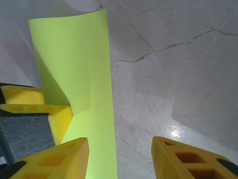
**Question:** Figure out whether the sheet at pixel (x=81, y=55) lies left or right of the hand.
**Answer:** Left.

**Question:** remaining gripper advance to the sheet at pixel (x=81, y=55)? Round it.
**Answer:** Around 7 cm.

